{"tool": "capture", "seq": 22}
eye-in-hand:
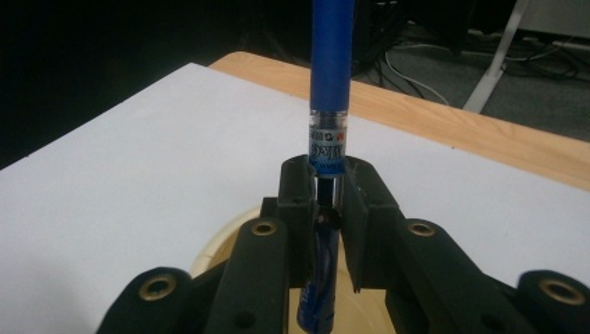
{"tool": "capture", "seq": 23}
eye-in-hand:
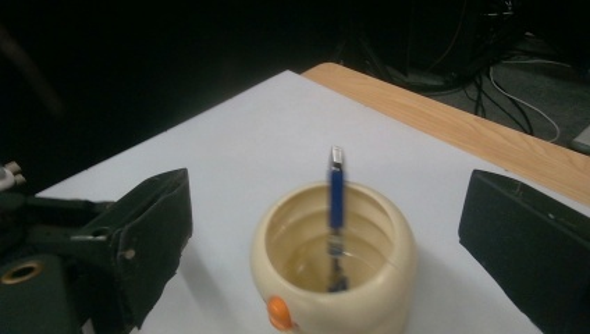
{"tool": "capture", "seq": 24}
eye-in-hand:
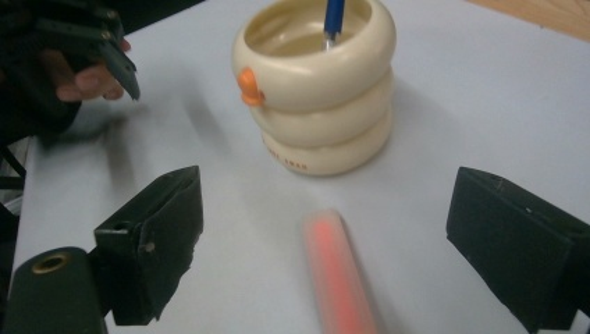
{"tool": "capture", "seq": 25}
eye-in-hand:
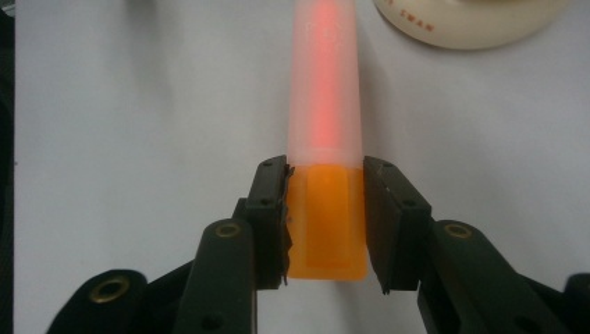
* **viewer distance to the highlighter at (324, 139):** 86 mm
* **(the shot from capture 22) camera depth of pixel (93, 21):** 711 mm
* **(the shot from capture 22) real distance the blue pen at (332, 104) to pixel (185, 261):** 198 mm
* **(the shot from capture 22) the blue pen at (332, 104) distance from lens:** 89 mm
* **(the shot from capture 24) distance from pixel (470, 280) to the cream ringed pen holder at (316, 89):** 134 mm
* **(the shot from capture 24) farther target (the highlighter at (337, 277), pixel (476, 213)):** the highlighter at (337, 277)
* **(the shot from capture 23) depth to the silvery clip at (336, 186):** 198 mm
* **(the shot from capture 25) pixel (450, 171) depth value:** 142 mm
